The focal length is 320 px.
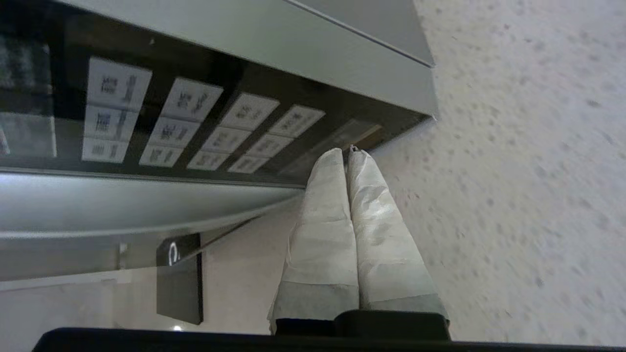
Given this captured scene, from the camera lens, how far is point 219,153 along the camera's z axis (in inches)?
5.54

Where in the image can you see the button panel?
(195, 122)

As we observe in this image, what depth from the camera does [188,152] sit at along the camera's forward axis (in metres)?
0.133

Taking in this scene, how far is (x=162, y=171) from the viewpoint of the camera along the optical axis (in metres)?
0.143
